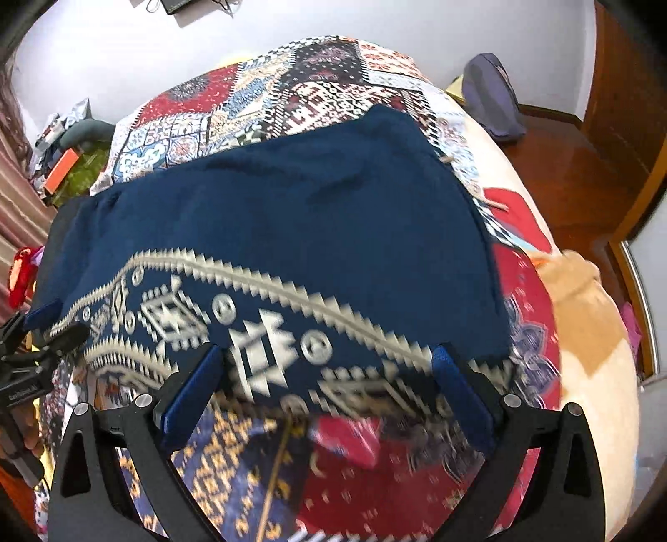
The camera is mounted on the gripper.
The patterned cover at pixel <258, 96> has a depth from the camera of 34.6 centimetres.
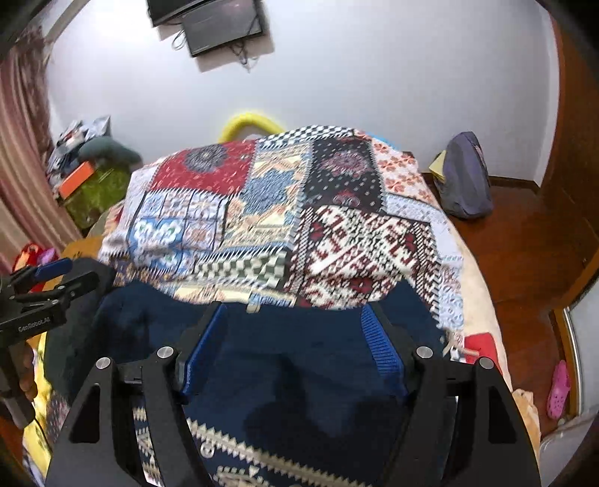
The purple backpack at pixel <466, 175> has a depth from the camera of 91.6 centimetres.
